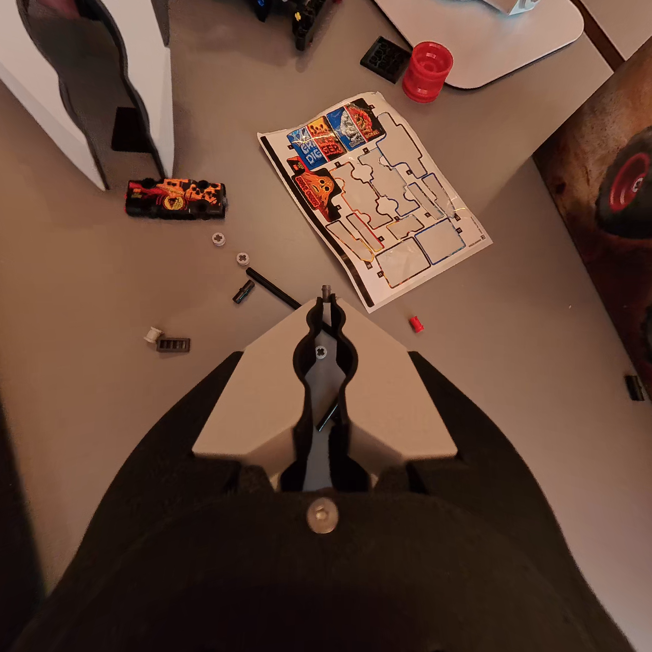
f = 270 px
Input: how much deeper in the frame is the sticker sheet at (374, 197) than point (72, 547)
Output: 5.8 centimetres
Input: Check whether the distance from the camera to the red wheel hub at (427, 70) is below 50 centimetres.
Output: Yes
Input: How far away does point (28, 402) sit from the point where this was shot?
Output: 14.4 centimetres
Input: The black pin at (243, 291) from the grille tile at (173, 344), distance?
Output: 5.0 centimetres
